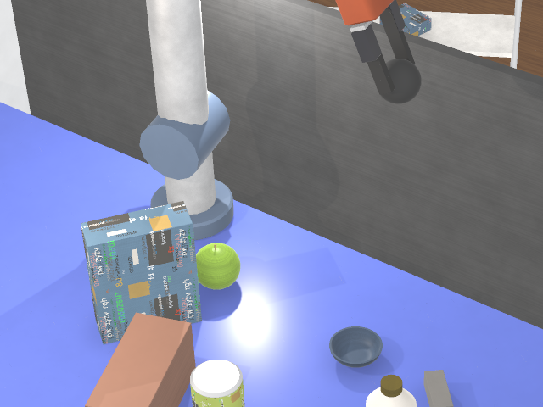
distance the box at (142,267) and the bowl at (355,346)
~0.35m

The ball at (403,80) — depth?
~2.08m

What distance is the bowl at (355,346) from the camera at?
~2.20m

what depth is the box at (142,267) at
~2.16m

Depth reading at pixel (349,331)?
~2.20m

